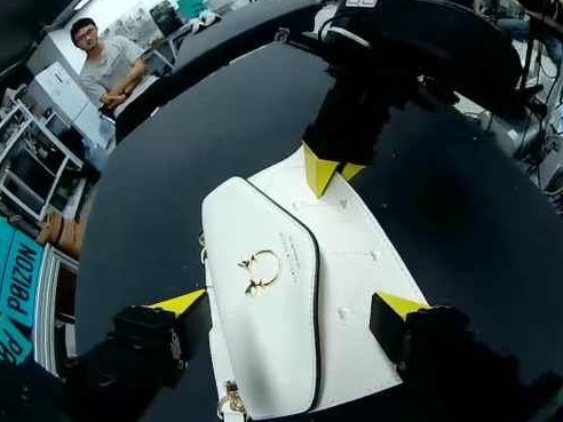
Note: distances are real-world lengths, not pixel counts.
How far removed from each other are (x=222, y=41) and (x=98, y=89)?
1.017 m

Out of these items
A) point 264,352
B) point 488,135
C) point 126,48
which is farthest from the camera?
point 126,48

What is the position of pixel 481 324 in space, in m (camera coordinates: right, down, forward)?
(0.151, 0.087, 0.122)

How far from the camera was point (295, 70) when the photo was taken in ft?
1.323

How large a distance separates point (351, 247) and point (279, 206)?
0.069m

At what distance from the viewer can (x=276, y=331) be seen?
14.2cm

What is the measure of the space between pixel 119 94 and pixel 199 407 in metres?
1.725

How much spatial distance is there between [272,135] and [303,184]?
14.3 cm

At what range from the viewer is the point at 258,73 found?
1.502 ft

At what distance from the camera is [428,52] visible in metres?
0.072

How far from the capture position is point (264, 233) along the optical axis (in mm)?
183

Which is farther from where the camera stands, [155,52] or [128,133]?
[155,52]

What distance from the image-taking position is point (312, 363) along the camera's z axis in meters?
0.122

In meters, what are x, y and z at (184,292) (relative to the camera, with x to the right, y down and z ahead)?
(-0.106, 0.088, 0.239)

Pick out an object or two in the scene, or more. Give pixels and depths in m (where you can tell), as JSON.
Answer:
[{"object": "bag", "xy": [302, 283], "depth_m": 0.152}, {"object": "small gold ring clasp", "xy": [258, 271]}]

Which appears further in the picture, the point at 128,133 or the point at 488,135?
the point at 128,133

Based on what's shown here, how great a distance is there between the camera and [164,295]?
0.247 m

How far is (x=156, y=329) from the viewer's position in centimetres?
6.6
